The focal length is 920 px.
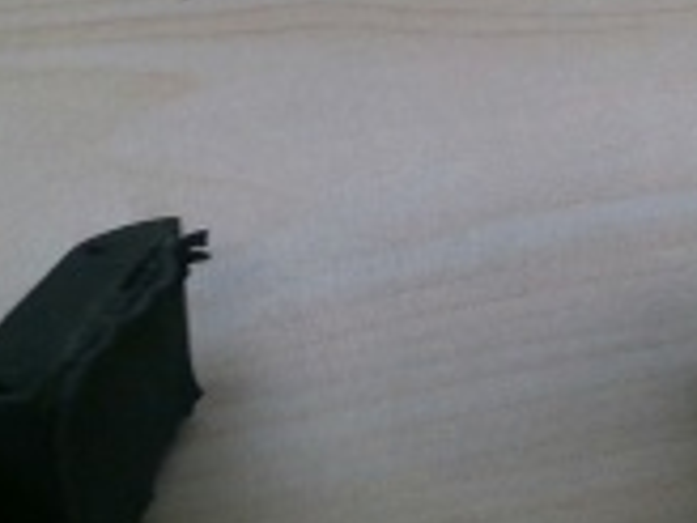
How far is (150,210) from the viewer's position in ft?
0.390

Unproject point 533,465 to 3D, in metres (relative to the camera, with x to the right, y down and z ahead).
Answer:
(0.021, 0.023, 0.102)

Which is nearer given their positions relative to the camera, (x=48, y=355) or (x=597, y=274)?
(x=48, y=355)

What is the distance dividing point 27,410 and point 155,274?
22 millimetres

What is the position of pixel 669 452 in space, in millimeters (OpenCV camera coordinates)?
(36, 21, 102)

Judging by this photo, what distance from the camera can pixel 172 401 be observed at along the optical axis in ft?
0.310

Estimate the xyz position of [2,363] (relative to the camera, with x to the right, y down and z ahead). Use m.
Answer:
(-0.025, 0.008, 0.070)

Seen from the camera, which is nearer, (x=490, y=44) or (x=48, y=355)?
(x=48, y=355)

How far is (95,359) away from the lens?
0.235 ft

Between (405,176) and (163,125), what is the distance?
33 mm

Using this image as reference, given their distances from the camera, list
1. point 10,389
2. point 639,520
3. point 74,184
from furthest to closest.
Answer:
1. point 74,184
2. point 639,520
3. point 10,389

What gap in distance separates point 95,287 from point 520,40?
0.244 feet

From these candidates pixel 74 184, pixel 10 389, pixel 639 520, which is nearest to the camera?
pixel 10 389

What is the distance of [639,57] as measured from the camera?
0.126 m

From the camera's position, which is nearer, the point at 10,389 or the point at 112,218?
the point at 10,389

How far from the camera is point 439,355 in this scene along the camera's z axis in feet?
0.355

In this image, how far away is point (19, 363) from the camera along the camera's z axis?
69mm

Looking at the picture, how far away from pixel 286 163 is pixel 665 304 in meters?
0.051

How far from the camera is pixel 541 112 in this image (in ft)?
0.403

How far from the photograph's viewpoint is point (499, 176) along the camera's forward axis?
119 millimetres

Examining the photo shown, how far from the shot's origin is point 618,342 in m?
0.108

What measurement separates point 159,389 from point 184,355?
16mm
